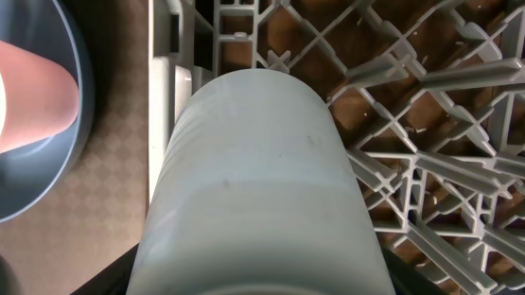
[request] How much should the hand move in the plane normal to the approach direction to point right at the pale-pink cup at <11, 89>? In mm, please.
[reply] 124 millimeters to the left, 36 millimeters up
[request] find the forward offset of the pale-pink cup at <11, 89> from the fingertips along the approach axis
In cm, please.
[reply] 8.6 centimeters
